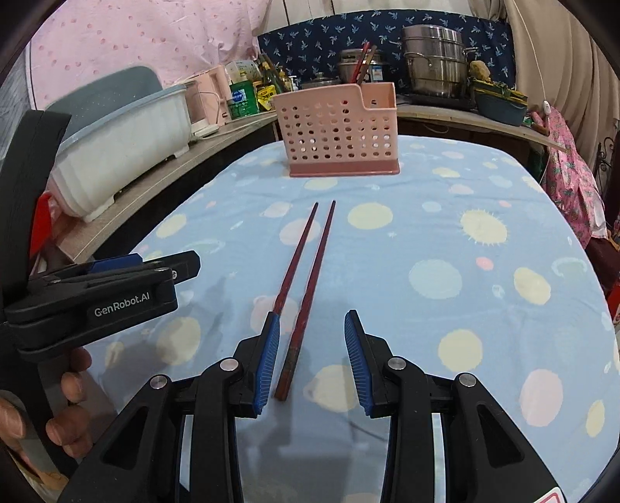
distant one of the point at (136,99), the point at (124,339) ... point at (136,99)
the point at (343,387) distance from viewpoint (mm) ... 139
the point at (478,268) depth estimate (mm) ... 183
the point at (282,223) depth (mm) ... 288
the point at (304,227) z-depth (mm) ... 275
